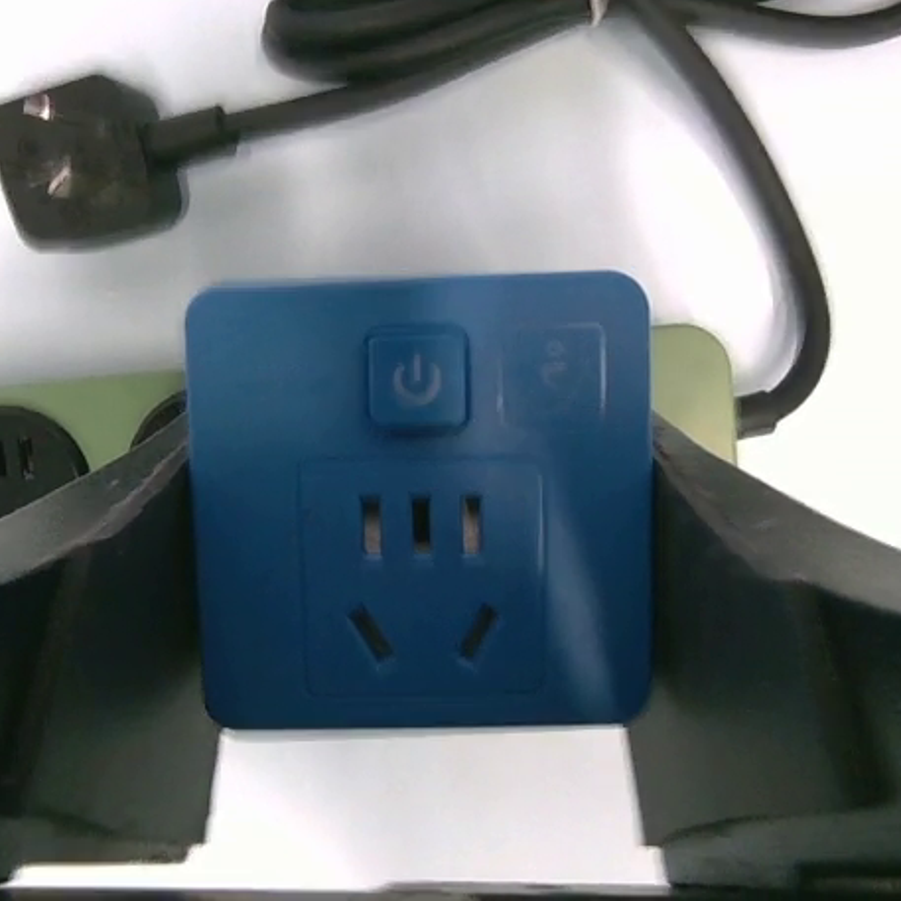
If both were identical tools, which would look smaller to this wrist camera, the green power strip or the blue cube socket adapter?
the green power strip
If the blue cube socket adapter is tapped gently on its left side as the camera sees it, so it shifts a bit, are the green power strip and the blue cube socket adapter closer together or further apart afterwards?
further apart
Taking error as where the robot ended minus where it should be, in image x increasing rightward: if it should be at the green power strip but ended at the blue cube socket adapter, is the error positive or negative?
positive
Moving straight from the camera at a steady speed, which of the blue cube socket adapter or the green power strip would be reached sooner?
the blue cube socket adapter
